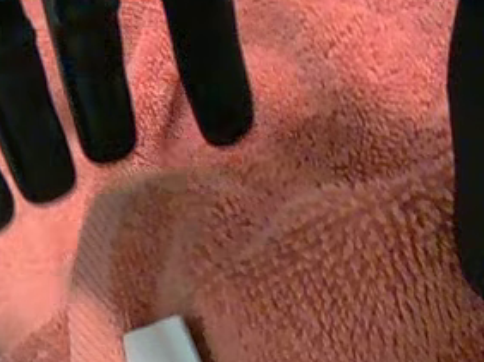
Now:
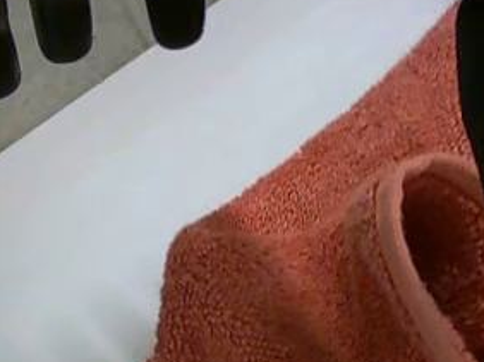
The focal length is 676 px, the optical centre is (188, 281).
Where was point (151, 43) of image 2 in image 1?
out of view
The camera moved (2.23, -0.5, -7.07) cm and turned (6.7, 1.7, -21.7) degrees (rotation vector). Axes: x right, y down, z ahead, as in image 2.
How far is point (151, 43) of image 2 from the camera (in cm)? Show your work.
Same point in image 1: out of view, so can't triangulate
Estimated depth ≈ 62.6 cm
